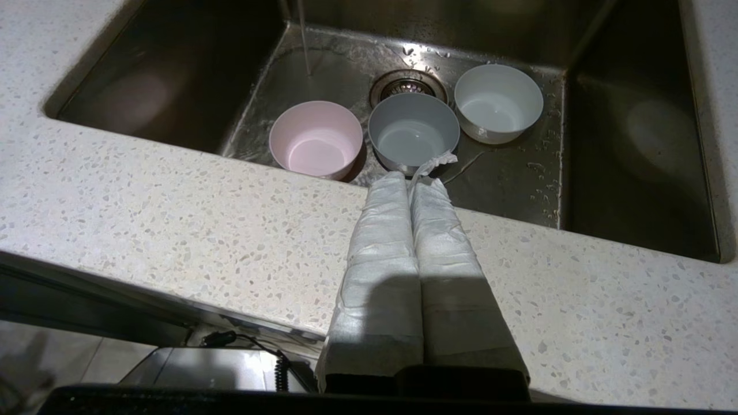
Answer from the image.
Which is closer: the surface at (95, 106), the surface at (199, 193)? surface at (199, 193)
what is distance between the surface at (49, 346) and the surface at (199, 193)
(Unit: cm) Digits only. 118.8
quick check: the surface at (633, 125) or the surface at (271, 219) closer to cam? surface at (271, 219)
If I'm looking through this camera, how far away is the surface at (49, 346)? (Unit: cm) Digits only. 102.3
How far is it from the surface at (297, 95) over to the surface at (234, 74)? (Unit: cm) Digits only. 9.6
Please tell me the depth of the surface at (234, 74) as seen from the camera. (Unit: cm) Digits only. 52.9
